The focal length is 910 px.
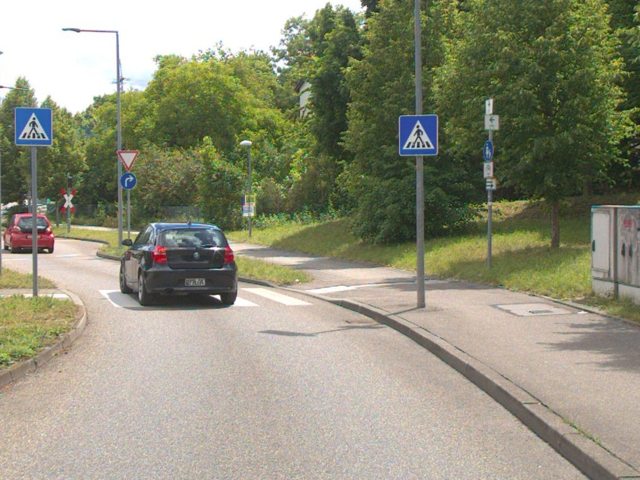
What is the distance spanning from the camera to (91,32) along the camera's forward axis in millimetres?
34753

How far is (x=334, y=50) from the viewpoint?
32.8 m

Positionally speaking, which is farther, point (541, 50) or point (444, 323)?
point (541, 50)

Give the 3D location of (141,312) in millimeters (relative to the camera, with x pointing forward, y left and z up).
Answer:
(14830, 2915, -1123)

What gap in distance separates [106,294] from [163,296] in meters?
2.91

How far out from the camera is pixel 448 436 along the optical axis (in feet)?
21.6

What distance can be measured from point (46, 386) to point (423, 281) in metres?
12.1

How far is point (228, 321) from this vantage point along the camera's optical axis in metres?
13.5

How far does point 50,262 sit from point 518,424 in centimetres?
2516

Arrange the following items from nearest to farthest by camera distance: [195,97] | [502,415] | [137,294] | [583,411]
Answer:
1. [583,411]
2. [502,415]
3. [137,294]
4. [195,97]

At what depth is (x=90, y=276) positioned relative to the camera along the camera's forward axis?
24101 millimetres

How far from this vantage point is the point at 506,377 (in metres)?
8.30

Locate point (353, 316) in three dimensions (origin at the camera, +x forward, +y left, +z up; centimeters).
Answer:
(1445, -53, -115)

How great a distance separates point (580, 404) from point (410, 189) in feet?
64.8

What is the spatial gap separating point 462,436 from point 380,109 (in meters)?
21.8

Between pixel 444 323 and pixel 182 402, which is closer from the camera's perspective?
pixel 182 402

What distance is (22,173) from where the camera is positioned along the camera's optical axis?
6013 cm

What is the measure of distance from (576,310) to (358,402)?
6.49m

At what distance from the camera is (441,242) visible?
25.4 metres

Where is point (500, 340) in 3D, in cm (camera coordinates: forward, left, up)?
(1056, -206, -110)

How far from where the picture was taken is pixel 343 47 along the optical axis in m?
32.9

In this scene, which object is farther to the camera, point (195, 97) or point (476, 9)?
point (195, 97)

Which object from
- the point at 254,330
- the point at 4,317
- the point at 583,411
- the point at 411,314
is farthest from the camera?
the point at 411,314
